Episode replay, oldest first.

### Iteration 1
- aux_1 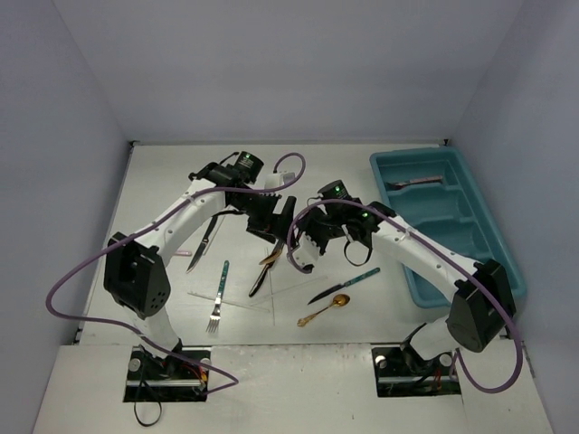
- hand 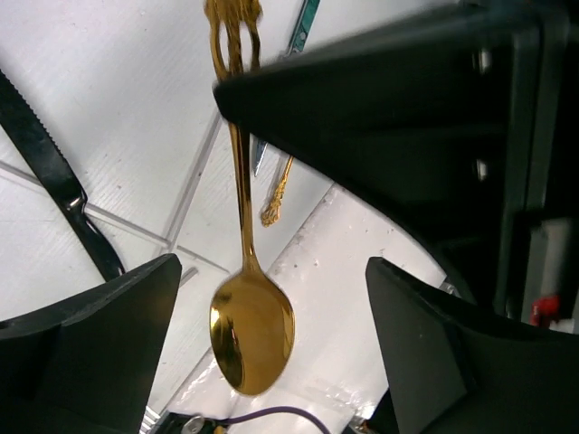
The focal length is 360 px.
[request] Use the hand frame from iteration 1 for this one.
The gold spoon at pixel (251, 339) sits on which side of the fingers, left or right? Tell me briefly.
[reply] That's left.

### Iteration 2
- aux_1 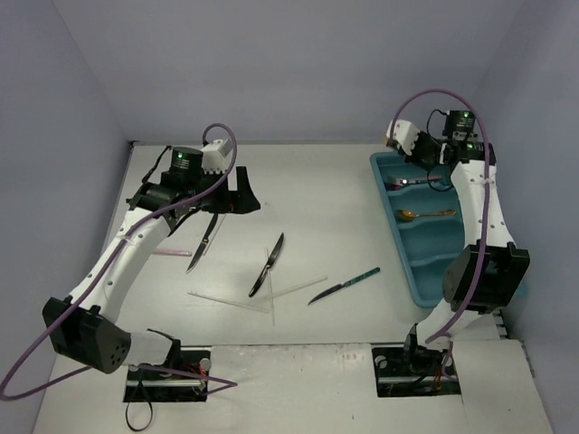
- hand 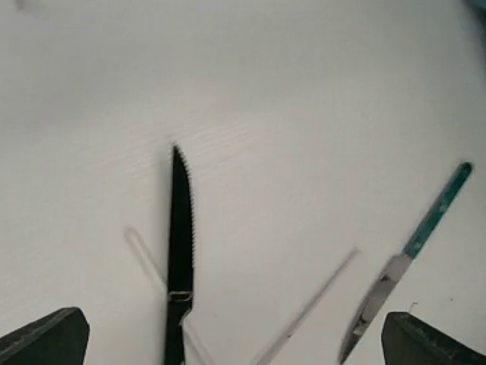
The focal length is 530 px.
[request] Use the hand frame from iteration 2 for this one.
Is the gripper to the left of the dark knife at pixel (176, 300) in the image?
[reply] Nope
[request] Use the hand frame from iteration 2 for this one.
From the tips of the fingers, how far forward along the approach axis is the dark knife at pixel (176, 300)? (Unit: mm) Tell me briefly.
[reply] Roughly 136 mm.
